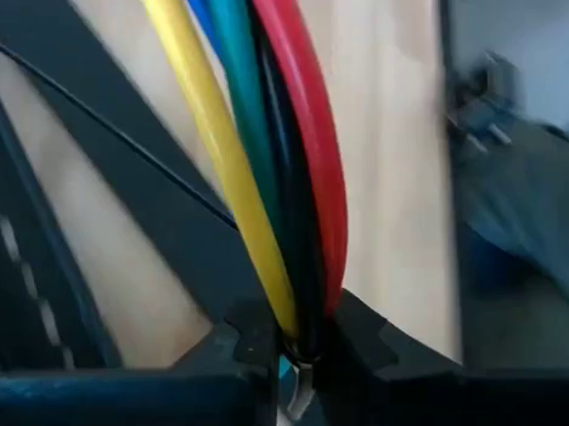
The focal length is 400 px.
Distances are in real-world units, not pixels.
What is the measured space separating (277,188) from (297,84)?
0.018m

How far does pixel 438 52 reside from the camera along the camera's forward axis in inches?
14.29

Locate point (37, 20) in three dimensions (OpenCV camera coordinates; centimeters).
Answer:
(-15.5, -12.1, 23.5)

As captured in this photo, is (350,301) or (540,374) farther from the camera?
(350,301)

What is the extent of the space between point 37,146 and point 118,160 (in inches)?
1.79

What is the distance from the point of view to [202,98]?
2.41 inches

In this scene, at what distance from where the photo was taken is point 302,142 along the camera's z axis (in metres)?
0.066

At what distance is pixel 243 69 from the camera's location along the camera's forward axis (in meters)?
0.062

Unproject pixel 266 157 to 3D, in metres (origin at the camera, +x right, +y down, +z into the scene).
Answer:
(-0.003, -0.009, 0.067)

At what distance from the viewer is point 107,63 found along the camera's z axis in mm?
244

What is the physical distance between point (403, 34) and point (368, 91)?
0.253 ft

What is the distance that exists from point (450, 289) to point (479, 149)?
116 mm

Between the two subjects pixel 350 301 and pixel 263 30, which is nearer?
pixel 263 30

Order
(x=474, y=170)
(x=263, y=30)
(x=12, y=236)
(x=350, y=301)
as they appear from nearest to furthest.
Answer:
(x=263, y=30)
(x=350, y=301)
(x=12, y=236)
(x=474, y=170)

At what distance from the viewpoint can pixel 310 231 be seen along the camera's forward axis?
0.234ft

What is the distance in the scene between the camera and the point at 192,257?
23.2 cm

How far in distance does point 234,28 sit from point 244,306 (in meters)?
0.052

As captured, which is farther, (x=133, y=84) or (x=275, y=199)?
(x=133, y=84)

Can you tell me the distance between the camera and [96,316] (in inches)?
7.87

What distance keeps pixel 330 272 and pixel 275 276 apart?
0.011m

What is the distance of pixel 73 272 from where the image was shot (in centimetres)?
20.0

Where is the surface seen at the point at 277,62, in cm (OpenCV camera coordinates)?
(-0.1, -2.3, 6.1)

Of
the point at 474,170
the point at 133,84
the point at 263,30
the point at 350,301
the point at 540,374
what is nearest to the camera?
the point at 540,374
